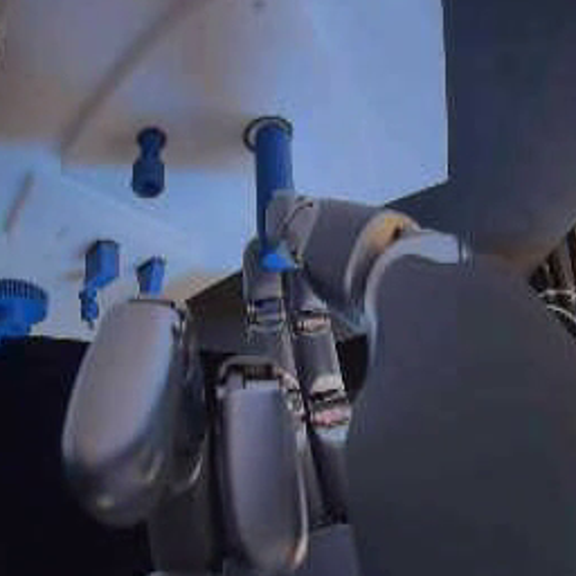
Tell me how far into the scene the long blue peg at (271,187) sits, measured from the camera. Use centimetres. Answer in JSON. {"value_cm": 12.2}
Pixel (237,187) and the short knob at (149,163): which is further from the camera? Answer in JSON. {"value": "pixel (237,187)"}
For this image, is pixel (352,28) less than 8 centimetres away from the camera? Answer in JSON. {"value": false}
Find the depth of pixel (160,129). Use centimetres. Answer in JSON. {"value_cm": 12.1}
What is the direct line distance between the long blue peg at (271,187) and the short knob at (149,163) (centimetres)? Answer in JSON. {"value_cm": 5.0}
